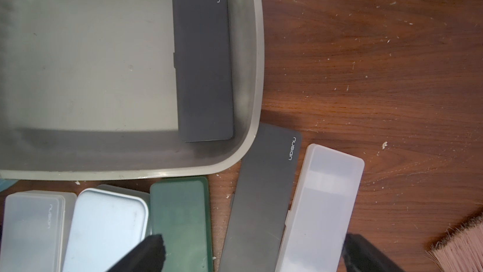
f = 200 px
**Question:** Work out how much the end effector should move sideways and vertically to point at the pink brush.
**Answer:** right by 302 millimetres, down by 161 millimetres

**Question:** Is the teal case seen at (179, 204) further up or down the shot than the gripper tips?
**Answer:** up

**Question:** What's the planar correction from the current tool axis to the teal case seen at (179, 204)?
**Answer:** left by 81 millimetres, down by 93 millimetres

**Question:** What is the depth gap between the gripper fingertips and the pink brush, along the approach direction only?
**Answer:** 105 millimetres

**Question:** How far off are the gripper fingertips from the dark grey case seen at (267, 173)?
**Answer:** 155 millimetres

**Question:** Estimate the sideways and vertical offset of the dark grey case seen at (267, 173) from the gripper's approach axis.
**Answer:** right by 28 millimetres, down by 63 millimetres

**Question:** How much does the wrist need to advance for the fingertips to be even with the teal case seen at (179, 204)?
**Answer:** 119 millimetres

